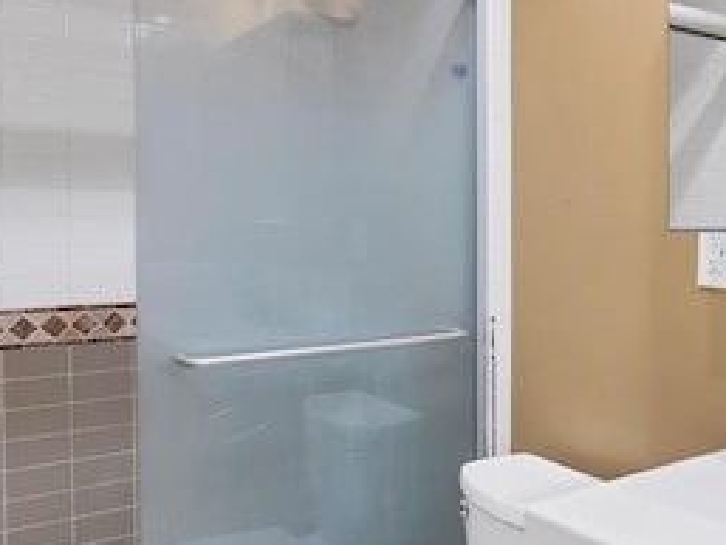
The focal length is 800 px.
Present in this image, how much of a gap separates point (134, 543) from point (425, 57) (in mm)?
1699

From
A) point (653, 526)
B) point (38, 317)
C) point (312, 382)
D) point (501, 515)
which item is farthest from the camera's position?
point (38, 317)

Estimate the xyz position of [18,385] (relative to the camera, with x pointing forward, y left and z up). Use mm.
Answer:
(2450, 905, -300)

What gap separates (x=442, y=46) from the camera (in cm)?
194

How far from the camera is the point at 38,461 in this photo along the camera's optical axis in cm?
248

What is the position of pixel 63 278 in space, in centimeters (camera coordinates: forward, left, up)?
(252, 82, -1)

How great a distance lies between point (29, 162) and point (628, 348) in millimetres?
1763

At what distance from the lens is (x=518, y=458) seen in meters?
1.73

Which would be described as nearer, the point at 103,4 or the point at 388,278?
the point at 388,278

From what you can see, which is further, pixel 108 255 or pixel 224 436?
pixel 108 255

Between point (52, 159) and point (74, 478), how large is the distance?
3.00 feet

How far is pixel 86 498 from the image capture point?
256 centimetres

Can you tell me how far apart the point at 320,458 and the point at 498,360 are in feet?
1.59

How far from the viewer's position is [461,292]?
78.8 inches

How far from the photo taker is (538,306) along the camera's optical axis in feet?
6.07

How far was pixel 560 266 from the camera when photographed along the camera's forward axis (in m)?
1.77

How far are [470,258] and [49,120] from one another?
130 cm

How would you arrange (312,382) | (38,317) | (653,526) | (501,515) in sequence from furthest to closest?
(38,317), (312,382), (501,515), (653,526)

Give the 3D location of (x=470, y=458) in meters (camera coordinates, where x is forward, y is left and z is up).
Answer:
(2.02, -0.28, -0.47)

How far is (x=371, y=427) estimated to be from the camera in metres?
1.91

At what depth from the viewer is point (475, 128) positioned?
1974 mm

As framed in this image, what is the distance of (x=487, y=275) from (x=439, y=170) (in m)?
0.29
